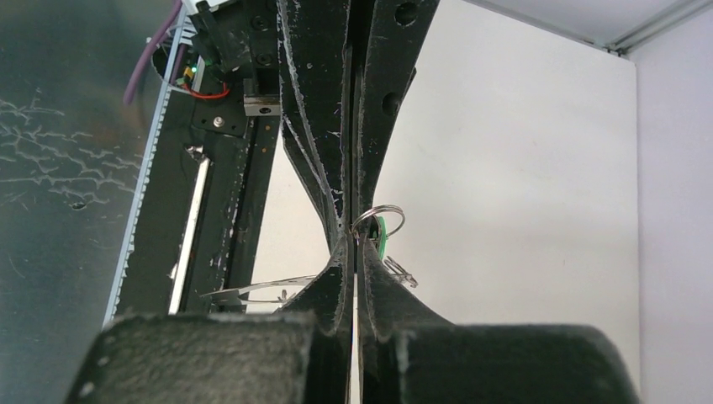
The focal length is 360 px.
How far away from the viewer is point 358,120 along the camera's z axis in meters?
0.14

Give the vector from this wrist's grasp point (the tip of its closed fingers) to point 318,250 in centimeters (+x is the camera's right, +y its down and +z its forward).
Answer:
(-5.8, 5.3, 37.5)

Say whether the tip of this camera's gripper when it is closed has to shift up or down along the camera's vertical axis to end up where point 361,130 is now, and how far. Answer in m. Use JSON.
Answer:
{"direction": "up", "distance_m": 0.044}

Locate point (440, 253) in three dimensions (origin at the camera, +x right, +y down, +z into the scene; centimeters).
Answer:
(12.8, 8.2, 57.9)

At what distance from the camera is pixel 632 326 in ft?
2.19

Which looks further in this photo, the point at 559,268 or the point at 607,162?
the point at 607,162

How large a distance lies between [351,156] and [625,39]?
0.92 m

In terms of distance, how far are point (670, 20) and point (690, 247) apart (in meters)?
0.44

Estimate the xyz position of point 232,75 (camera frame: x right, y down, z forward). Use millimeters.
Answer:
(-172, -171, 488)

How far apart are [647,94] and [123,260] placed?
38.40 inches

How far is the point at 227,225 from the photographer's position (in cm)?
49.2

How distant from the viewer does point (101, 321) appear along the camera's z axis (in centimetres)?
43.5

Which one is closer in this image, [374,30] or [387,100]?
[374,30]

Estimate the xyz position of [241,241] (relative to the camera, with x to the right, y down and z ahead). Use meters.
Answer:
(-0.163, 0.054, 0.502)

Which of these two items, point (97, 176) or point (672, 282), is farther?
point (672, 282)

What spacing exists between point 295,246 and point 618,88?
72.9 centimetres

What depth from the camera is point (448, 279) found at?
576 mm

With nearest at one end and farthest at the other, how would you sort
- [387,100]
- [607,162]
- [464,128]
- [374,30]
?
[374,30] → [387,100] → [464,128] → [607,162]

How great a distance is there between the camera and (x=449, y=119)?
24.40 inches

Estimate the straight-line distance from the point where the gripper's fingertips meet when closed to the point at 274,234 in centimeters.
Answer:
38.1

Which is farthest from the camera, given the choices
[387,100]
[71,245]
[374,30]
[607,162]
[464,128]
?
[607,162]

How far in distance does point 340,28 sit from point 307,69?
17 mm

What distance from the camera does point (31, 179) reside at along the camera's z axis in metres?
0.43

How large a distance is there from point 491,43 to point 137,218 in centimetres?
65.1

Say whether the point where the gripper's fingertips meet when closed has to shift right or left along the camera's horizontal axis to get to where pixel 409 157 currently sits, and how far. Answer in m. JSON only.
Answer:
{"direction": "right", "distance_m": 0.082}

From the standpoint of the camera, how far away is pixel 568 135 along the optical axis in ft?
2.26

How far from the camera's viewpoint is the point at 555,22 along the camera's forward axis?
2.484 ft
